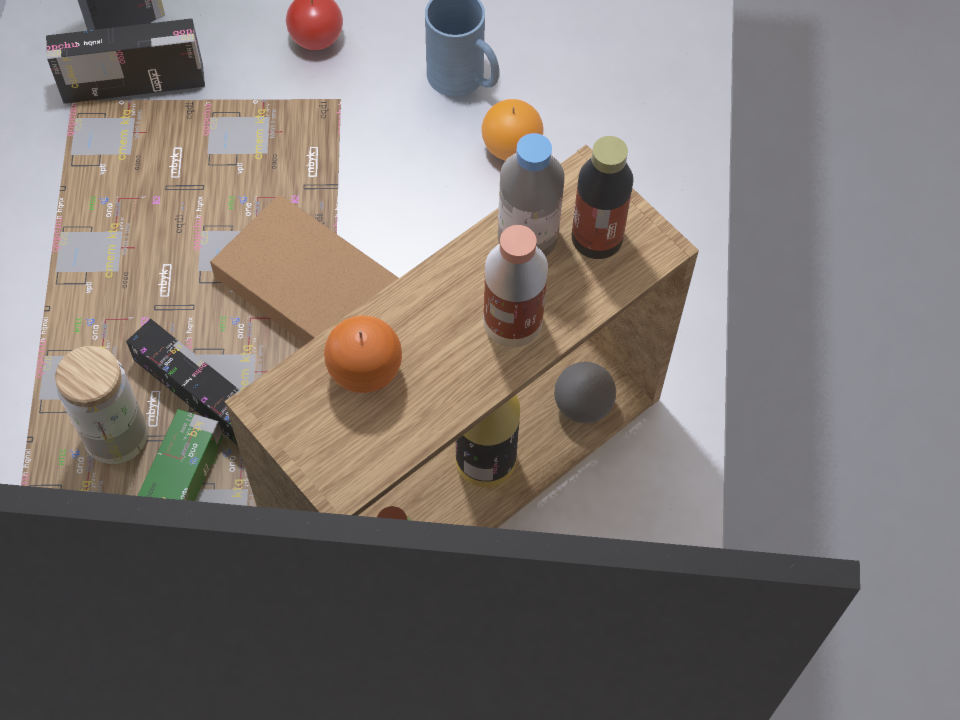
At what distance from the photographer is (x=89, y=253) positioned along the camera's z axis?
1.78 meters

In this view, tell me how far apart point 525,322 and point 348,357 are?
0.518ft

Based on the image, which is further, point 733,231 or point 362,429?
point 733,231

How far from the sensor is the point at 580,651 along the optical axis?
120.1 centimetres

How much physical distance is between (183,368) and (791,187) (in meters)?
1.29

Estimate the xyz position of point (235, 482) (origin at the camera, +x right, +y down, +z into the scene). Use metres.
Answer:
(-0.262, 0.131, 1.649)

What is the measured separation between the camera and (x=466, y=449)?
1570 mm

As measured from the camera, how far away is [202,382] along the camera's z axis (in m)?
1.65

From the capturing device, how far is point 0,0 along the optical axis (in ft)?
9.05

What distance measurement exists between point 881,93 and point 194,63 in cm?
134.3

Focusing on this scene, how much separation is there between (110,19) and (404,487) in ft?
2.34

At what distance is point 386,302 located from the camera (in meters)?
1.39

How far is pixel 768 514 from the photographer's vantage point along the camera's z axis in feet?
7.60

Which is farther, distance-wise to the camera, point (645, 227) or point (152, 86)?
point (152, 86)

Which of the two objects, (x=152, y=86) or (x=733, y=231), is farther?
(x=733, y=231)

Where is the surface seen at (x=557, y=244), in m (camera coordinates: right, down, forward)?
(0.072, -0.107, 1.424)

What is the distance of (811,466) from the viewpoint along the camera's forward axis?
2355 millimetres

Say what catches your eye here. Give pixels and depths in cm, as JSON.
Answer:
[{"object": "jar", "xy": [101, 404], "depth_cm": 153.7}]
